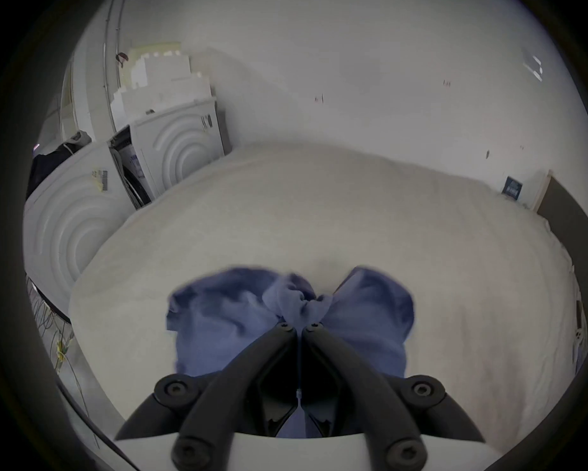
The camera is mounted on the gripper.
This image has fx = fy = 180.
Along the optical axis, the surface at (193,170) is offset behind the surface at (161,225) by 411 mm.
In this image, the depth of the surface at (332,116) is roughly 792 mm.
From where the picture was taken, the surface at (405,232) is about 363 mm away.
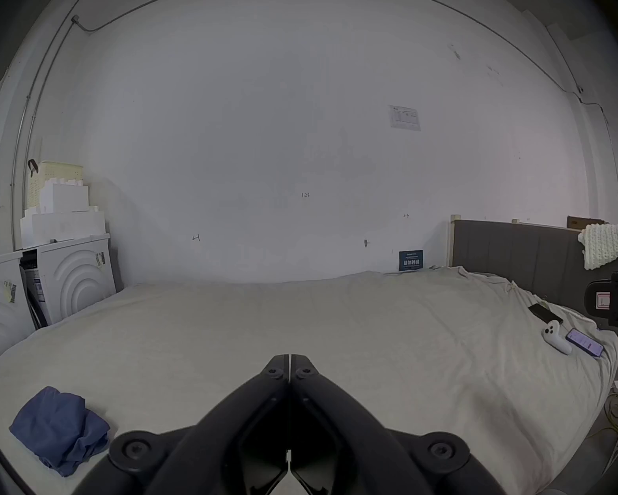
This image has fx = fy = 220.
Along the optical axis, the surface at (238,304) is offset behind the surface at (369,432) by 778 mm.
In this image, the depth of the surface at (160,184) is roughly 1118 mm.
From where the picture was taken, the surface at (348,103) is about 1167 mm away.
